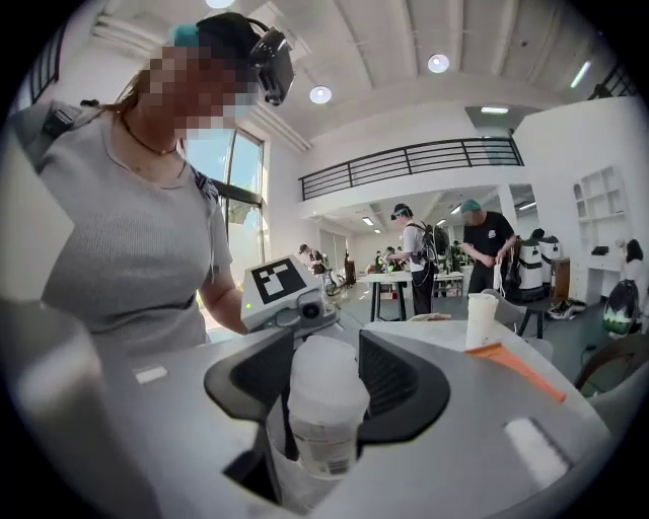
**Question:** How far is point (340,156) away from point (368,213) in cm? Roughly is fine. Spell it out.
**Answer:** one hundred ninety-nine centimetres

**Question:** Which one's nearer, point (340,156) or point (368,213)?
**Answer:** point (340,156)

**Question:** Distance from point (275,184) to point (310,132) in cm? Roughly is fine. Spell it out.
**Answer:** two hundred forty-eight centimetres

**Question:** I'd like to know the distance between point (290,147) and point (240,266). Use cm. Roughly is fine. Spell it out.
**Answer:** three hundred seventy-eight centimetres

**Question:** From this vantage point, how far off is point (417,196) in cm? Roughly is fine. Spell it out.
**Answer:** three hundred nineteen centimetres

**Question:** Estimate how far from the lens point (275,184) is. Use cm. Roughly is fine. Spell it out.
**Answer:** three hundred forty-nine centimetres

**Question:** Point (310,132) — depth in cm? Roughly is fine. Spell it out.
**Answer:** four hundred nineteen centimetres

